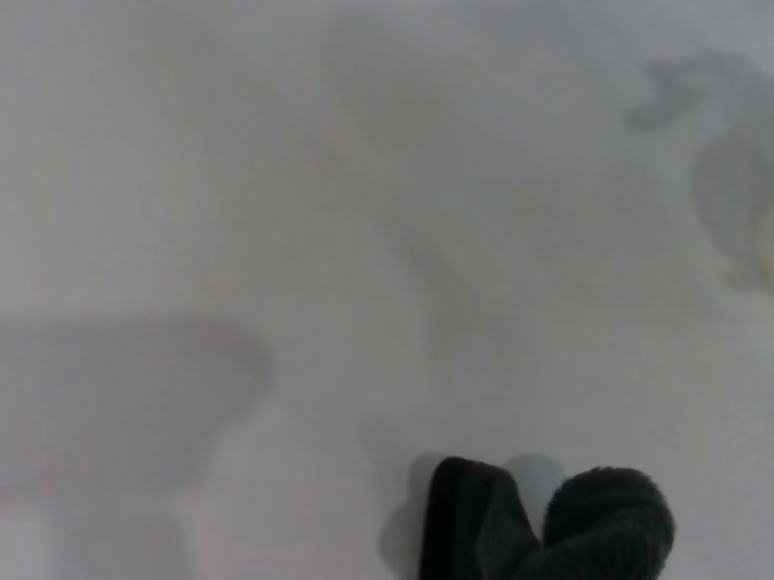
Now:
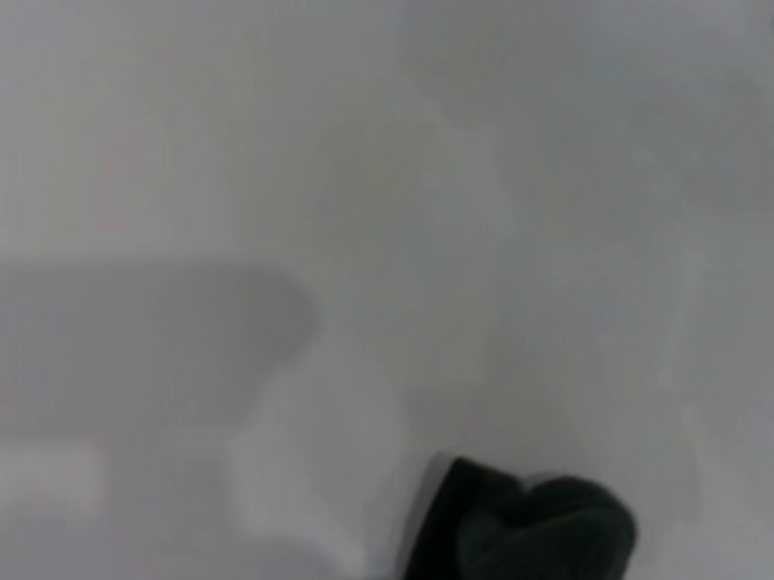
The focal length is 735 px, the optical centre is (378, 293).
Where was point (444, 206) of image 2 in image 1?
[308, 336]
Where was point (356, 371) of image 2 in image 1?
[215, 542]
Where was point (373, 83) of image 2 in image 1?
[222, 209]
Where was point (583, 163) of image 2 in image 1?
[456, 273]
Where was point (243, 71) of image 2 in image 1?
[72, 210]
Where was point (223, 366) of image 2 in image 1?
[56, 559]
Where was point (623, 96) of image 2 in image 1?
[493, 196]
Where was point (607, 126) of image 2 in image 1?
[478, 230]
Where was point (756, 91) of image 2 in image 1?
[629, 176]
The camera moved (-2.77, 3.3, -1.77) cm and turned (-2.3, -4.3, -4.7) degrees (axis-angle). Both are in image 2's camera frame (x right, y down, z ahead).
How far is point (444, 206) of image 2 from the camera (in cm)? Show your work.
Match in image 1: (308, 336)
Lens distortion: small
With the camera's turn undone = (308, 336) rotated by (2.3, 4.3, 4.7) degrees = (361, 303)
Disparity in y = 303 - 206 = 97 px
Pixels from centre = 303 - 293 = 10 px
Depth = (focal length * move down - pixels from centre * move ahead) / disparity = (735 * 3.3 - 10 * (-1.77)) / 97 = (2425.5 - (-17.7)) / 97 = 2443.2 / 97 = 25.2 cm
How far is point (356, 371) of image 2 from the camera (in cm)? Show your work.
Match in image 1: (215, 542)
Lens distortion: small
With the camera's turn undone = (215, 542) rotated by (2.3, 4.3, 4.7) degrees = (256, 495)
Disparity in y = 495 - 371 = 124 px
Pixels from centre = 495 - 293 = 202 px
Depth = (focal length * move down - pixels from centre * move ahead) / disparity = (735 * 3.3 - 202 * (-1.77)) / 124 = (2425.5 - (-357.54)) / 124 = 2783.04 / 124 = 22.4 cm
